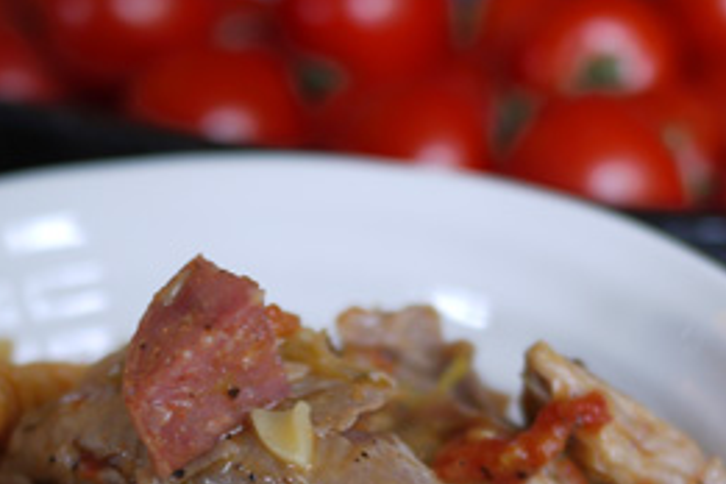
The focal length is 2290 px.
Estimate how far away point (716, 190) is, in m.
0.48
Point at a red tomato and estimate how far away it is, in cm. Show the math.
Location: (596, 154)
Opposite edges: (521, 132), (680, 176)
Size in pixels = √((680 − 521)² + (176 − 132)²) = 165 px
Real size ≈ 3.2 cm
Depth = focal length × real size ÷ size in pixels = 2290 × 3.2 ÷ 165 = 44.4 cm
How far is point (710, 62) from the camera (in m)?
0.52
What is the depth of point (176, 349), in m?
0.28
